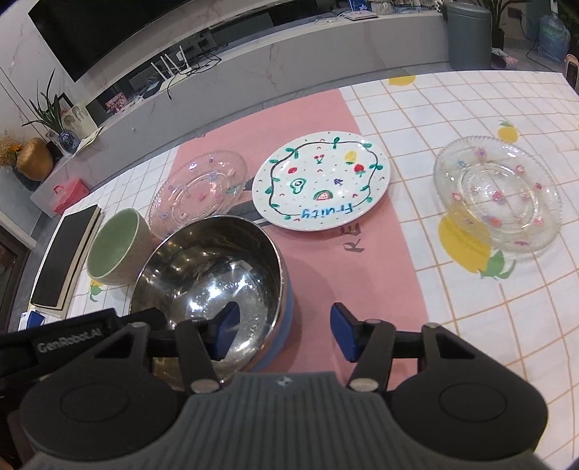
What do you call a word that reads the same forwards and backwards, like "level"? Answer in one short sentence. Such a word is called a palindrome.
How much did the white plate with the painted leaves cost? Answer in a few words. Can't tell from the photo.
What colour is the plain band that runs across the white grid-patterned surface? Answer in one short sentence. The band is pink.
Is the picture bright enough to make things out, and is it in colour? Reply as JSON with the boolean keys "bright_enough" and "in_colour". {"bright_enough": true, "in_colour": true}
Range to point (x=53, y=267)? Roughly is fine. 14 inches.
